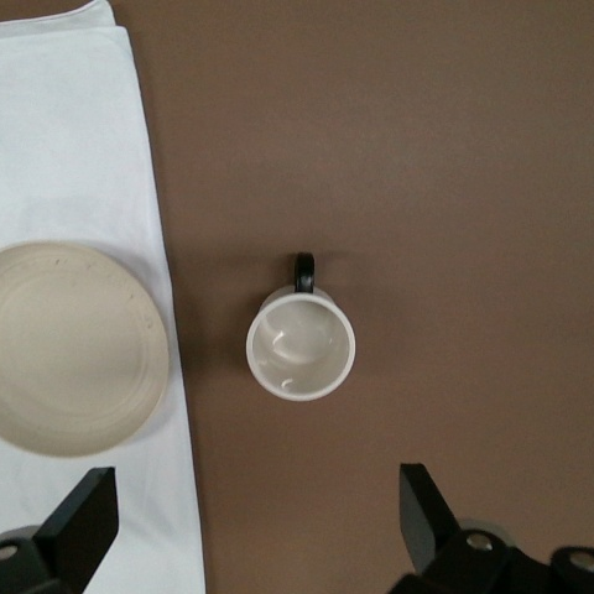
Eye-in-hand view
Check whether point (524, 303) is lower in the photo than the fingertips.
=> No.
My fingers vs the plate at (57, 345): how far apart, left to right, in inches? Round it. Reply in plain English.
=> About 9 in left.
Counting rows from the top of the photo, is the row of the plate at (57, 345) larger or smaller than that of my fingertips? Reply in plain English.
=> The row number is smaller for the plate at (57, 345).
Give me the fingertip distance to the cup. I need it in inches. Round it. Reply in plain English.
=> The fingertips are 13 in from the cup.
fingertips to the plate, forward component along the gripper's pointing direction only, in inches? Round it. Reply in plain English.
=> 13 in more.
